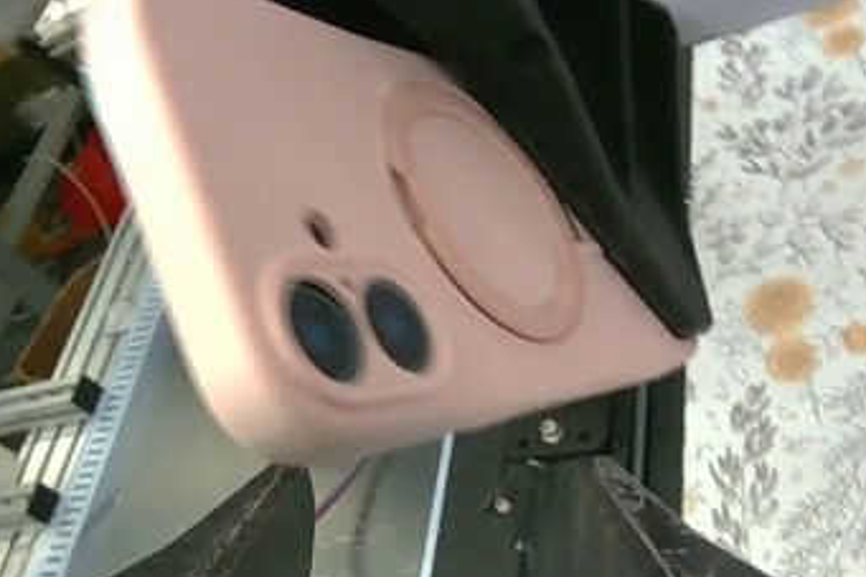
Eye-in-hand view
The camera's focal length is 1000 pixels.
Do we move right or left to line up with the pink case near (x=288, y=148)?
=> Left.
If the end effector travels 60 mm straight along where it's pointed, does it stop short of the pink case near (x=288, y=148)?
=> No.
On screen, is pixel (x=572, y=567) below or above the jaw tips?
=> Below.
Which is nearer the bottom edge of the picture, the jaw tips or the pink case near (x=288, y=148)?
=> The jaw tips.
